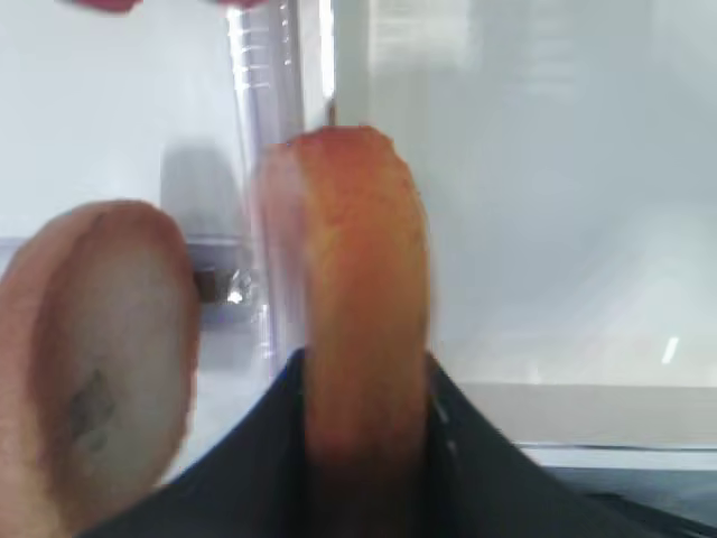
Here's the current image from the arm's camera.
Query: How far from the camera would you say the surface at <52, 70> is? (Unit: m)
Result: 0.175 m or so.
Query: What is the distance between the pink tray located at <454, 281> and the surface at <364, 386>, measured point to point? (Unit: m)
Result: I can't see the pink tray here.
Query: Can you see the tray?
Result: Yes
Query: depth from camera for the surface at <387, 122>
(Unit: m)
Result: Maybe 0.176 m.
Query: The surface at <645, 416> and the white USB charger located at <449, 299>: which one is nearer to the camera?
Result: I'd need a view that shows the white USB charger, and this one doesn't.
